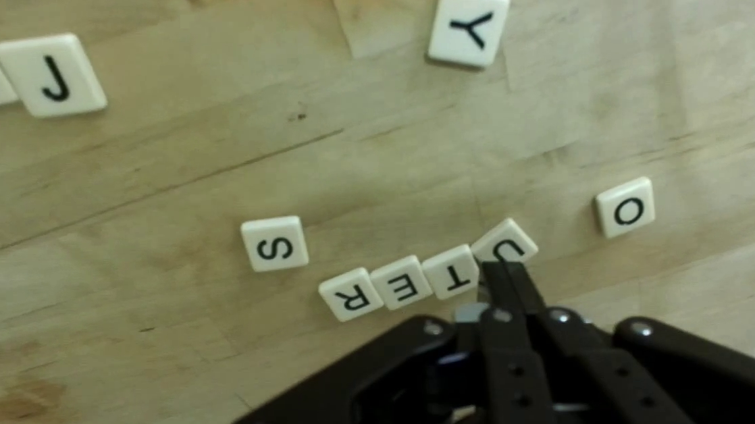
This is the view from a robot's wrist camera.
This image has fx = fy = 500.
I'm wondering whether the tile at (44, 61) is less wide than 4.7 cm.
Yes.
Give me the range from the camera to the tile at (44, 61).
12.3 cm.
